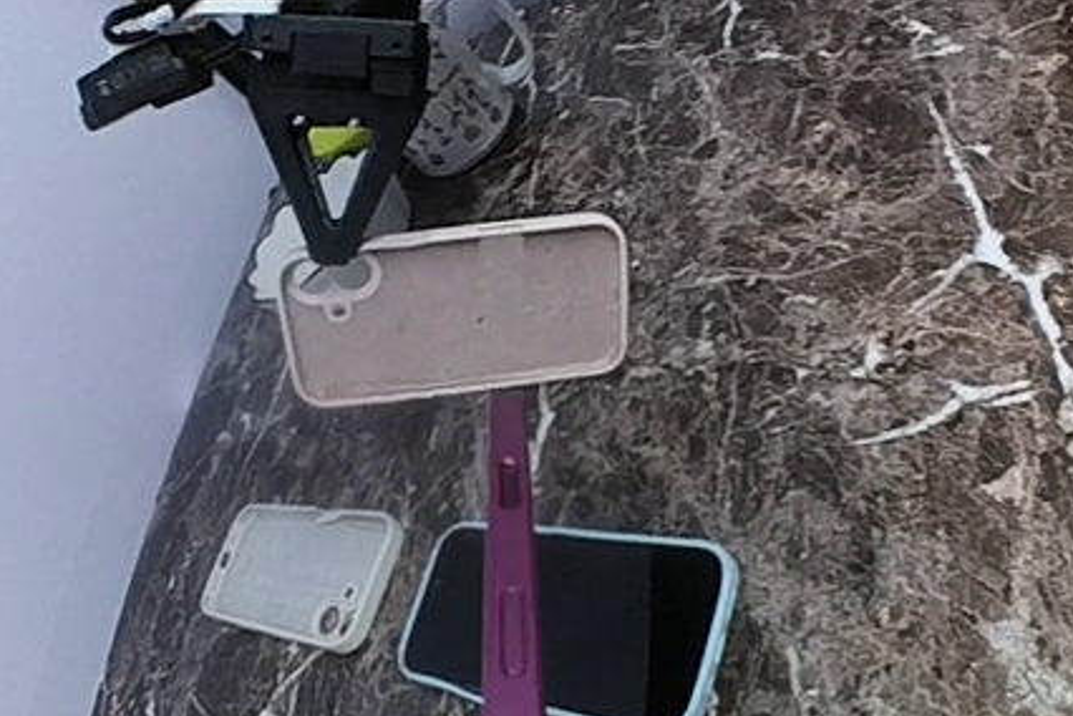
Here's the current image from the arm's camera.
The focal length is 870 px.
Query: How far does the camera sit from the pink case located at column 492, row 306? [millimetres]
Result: The pink case located at column 492, row 306 sits about 361 mm away.
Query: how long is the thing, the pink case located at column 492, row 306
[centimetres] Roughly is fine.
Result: My estimate is 15 cm.
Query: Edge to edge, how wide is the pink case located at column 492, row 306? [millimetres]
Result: Roughly 72 mm.
